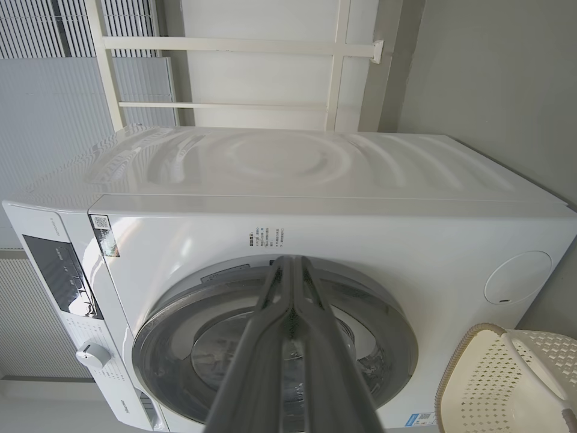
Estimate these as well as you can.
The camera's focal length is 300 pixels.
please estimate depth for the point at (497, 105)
564mm
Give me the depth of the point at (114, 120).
934mm
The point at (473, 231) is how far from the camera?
378mm
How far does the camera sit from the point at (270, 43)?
914mm
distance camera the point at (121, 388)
555mm
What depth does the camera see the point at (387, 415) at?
618mm
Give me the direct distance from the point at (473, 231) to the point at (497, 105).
345mm
